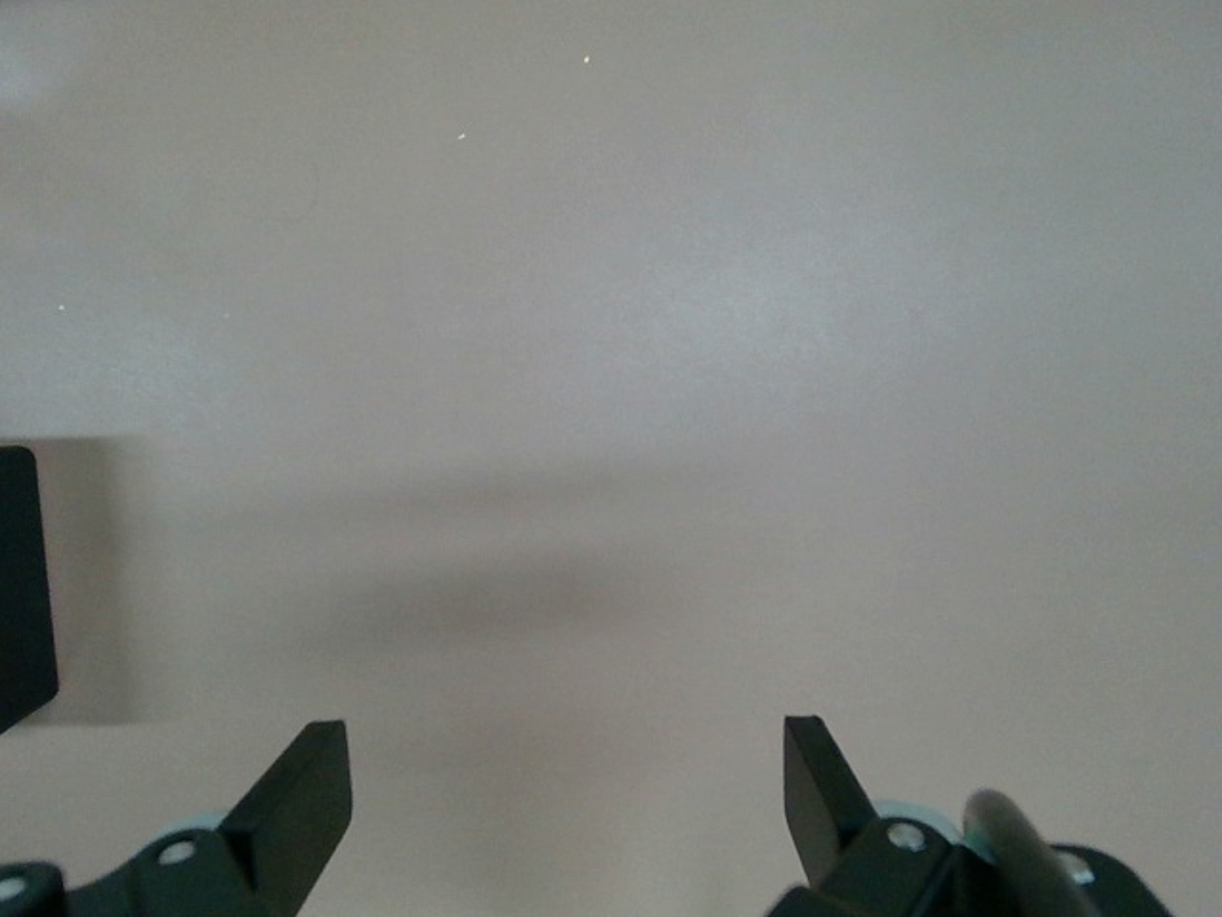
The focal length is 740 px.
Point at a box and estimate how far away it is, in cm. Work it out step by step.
Position in the image: (21, 572)
Endpoints: (29, 449), (29, 715)
Apparent span = 715 - 449 = 266 px
Real span ≈ 22.0 cm
Distance from the camera = focal length × real span / apparent span = 740 × 22.0 / 266 = 61.2 cm
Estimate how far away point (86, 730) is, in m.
0.650
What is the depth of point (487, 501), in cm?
61.1
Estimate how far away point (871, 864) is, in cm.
9.8
